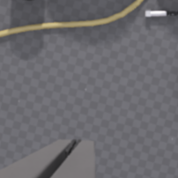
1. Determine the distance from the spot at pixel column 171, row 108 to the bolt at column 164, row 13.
About 101 mm.
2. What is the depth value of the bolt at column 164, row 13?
Roughly 336 mm from the viewpoint.
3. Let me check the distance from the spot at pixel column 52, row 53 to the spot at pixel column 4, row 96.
I get 69 mm.
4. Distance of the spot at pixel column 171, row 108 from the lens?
The camera is 361 mm from the spot at pixel column 171, row 108.
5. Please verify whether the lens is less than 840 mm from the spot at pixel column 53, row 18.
yes
